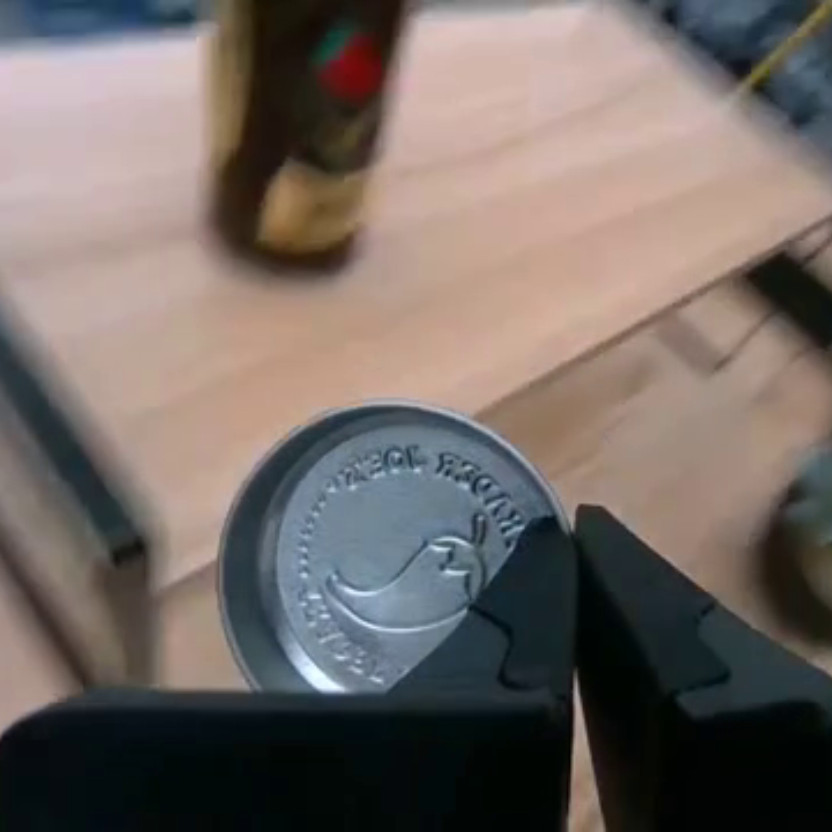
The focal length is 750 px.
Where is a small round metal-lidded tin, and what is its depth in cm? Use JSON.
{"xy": [387, 507], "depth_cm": 10.7}
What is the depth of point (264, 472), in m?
0.109
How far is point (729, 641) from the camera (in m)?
0.067
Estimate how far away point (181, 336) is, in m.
0.204
